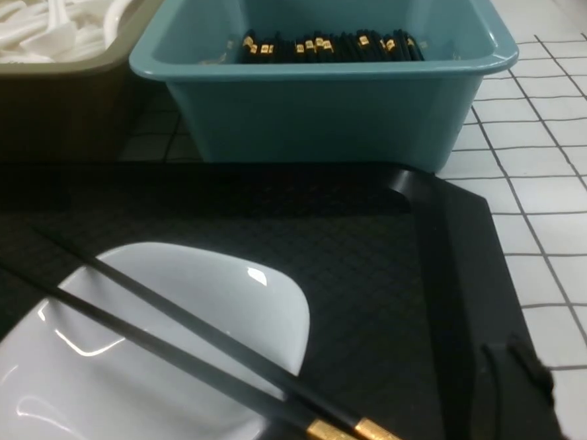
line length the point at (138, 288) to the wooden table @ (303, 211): wooden table not found
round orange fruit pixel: round orange fruit not found
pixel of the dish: (200, 285)
